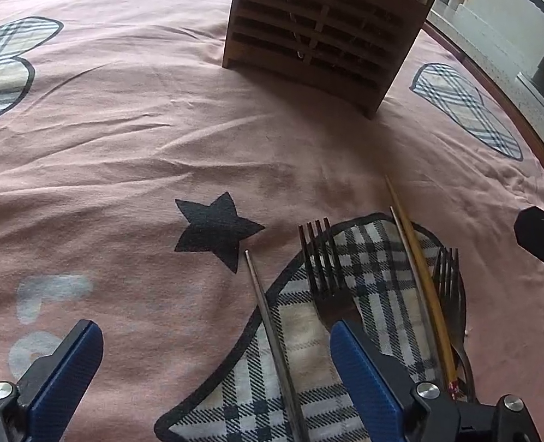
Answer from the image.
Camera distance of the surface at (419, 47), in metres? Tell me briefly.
Maybe 0.493 metres.

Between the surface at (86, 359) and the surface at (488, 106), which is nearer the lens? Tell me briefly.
The surface at (86, 359), I think.

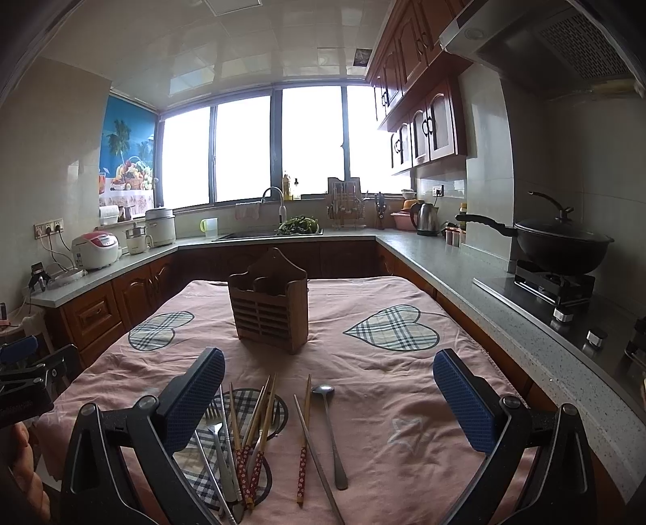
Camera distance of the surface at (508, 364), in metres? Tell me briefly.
Maybe 0.346 metres.

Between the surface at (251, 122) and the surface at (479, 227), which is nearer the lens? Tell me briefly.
The surface at (479, 227), I think.

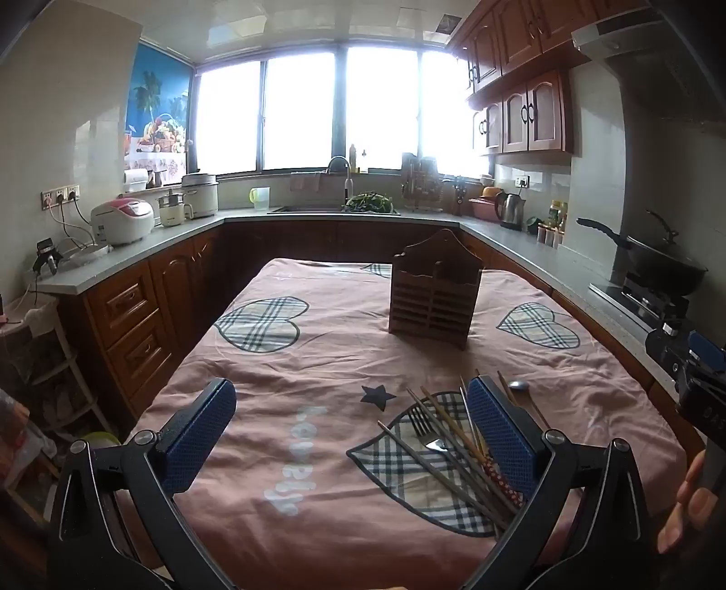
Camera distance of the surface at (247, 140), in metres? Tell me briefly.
Maybe 2.040 metres.

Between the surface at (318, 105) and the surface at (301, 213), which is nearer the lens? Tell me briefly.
The surface at (301, 213), I think.

